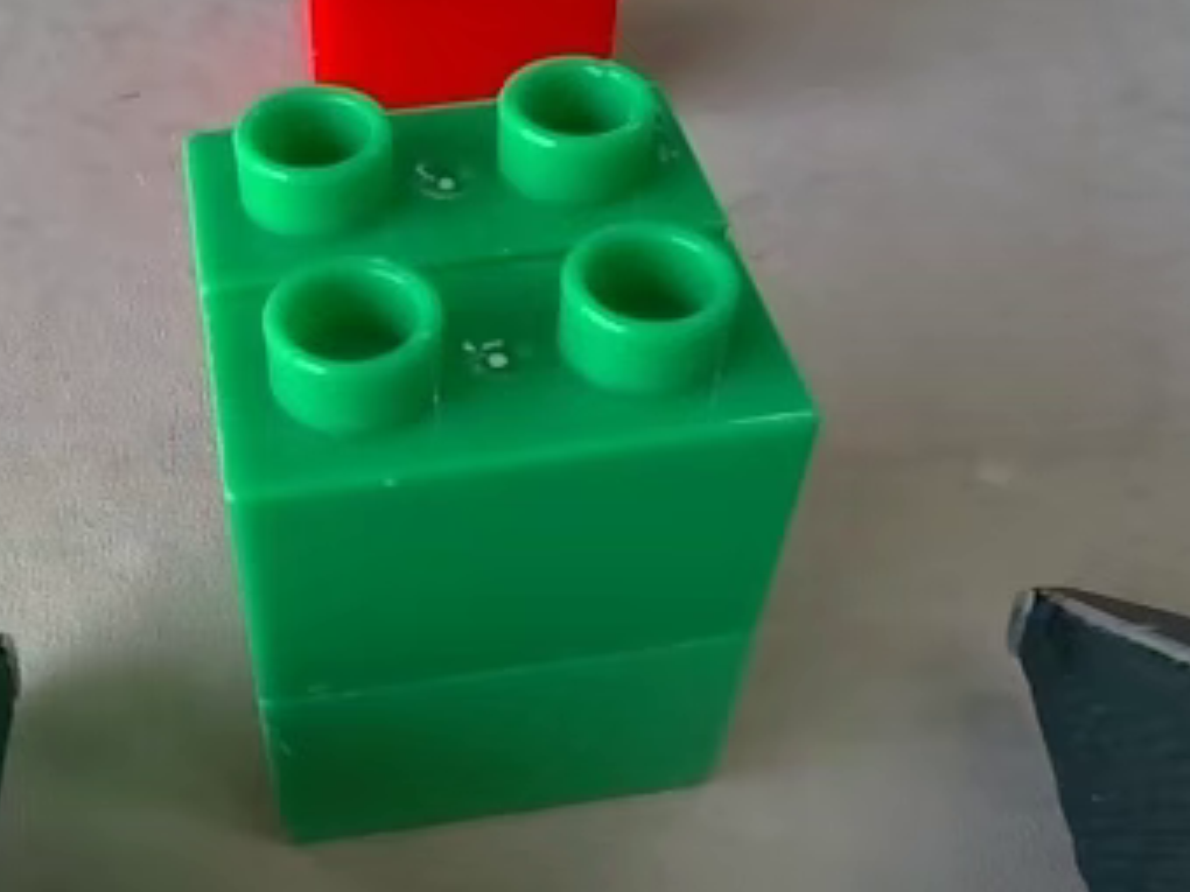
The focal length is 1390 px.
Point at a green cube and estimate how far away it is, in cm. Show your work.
Position in the image: (512, 407)
Opposite edges: (225, 467), (794, 372)
Span in pixels = √((794 − 225)² + (467 − 372)²) = 577 px
Real span ≈ 3.1 cm
Distance from the camera = focal length × real span ÷ span in pixels = 1390 × 3.1 ÷ 577 = 7.5 cm
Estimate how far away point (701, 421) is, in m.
0.07
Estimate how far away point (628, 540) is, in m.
0.08
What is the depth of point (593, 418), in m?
0.07
